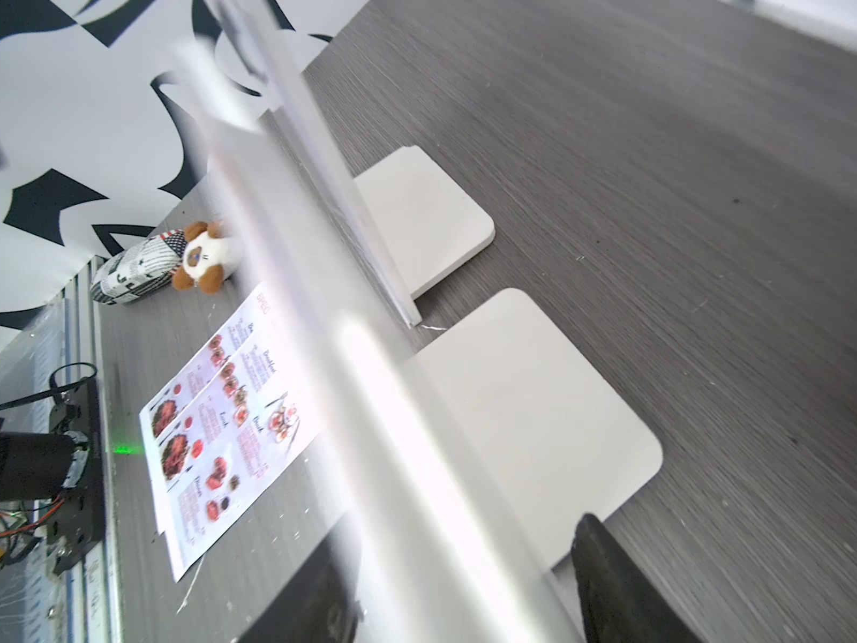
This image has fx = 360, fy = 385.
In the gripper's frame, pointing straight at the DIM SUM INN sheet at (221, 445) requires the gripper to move down.
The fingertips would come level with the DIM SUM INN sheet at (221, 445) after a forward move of 18.7 cm.
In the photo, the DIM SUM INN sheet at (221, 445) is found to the left of the gripper.
